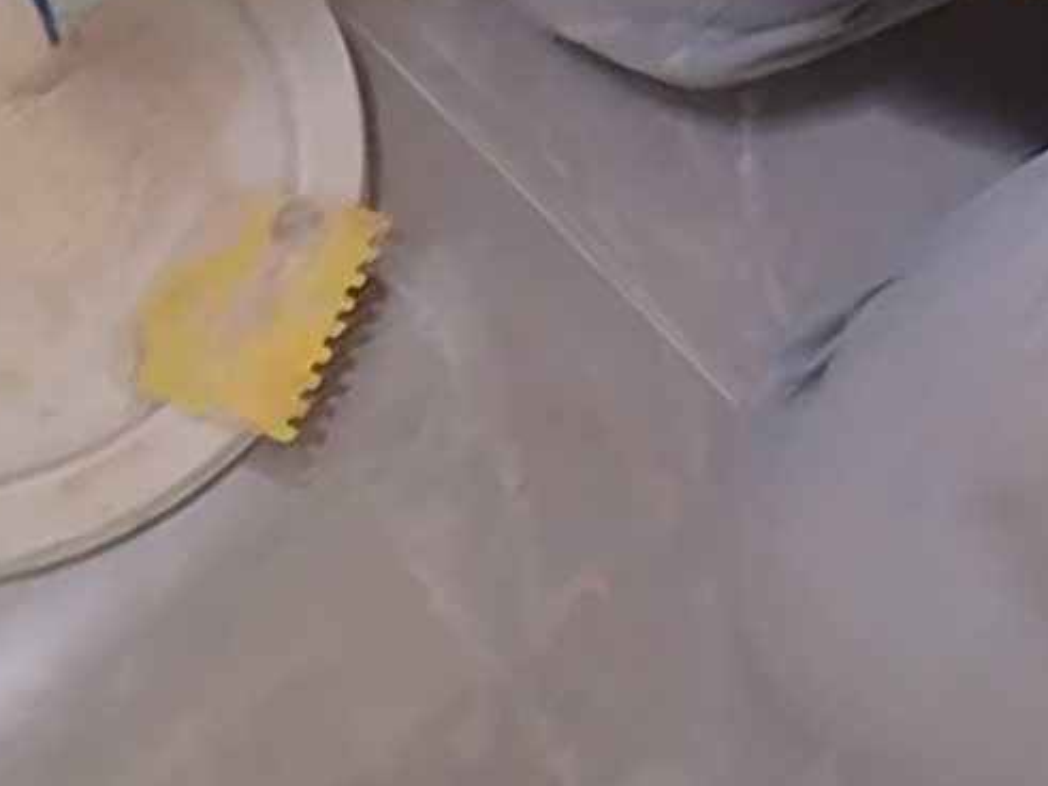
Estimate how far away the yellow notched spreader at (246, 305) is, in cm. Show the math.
Opposite edges: (298, 199), (196, 418)
Real size ≈ 8.3 cm
Size in the image = sqrt((298 - 196)^2 + (418 - 199)^2) = 242 px
Focal length ≈ 1530 px
Distance from the camera = focal length * real size / size in the image = 1530 * 8.3 / 242 = 52.5 cm
